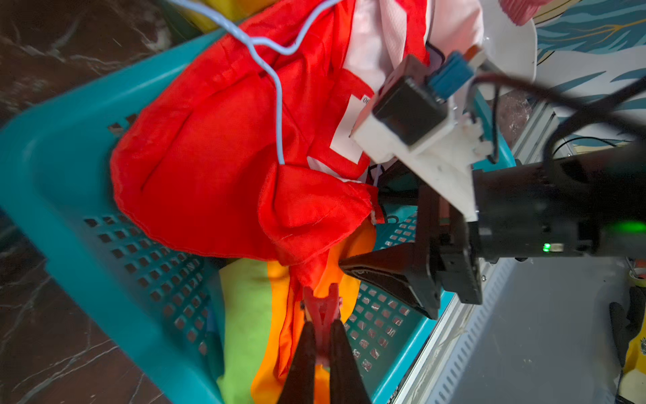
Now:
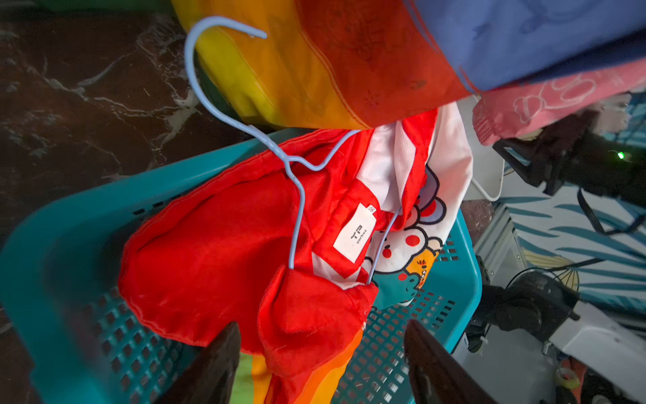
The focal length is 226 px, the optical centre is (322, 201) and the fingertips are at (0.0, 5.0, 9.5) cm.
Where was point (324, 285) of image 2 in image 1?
[321, 176]
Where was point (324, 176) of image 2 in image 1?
[300, 63]
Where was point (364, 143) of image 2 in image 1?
[344, 23]
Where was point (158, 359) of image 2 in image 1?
[180, 276]
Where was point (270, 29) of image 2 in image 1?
out of view
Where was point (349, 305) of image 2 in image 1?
[351, 194]
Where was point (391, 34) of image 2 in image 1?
out of view
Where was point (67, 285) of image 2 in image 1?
[66, 198]
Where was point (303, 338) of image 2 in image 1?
[309, 227]
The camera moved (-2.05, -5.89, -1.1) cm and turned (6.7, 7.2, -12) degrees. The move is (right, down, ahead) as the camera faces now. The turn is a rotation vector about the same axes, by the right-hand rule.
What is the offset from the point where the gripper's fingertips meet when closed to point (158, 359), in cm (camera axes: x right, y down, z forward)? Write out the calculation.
In image 1: (180, 276)
Lens distortion: small
With the camera's turn undone = (180, 276) rotated by (-6.7, -7.2, 12) degrees = (112, 276)
Parallax in y = 276 - 359 = -83 px
Pixels from centre = 276 - 201 = 75 px
Depth = (focal length * move down - pixels from centre * move ahead) / parallax = (226 * (-5.89) - 75 * (-1.1)) / (-83) = (-1331.14 - (-82.5)) / (-83) = -1248.64 / (-83) = 15.0 cm
Right of the camera: about -10.9 cm
Down from the camera: about 9.8 cm
From the fingertips = (right, down, depth) - fingertips = (-10.9, 9.8, 15.0) - (0.0, 5.0, 9.5) = (-10.9, 4.8, 5.5) cm
Between the fingers? no
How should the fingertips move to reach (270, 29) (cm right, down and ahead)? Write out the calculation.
In image 1: out of view, so can't triangulate
Depth by eye: about 13.4 cm
Right of the camera: about -3.1 cm
Down from the camera: about -9.5 cm
From the fingertips = (right, down, depth) - fingertips = (-3.1, -9.5, 13.4) - (0.0, 5.0, 9.5) = (-3.1, -14.5, 3.9) cm
Between the fingers? no
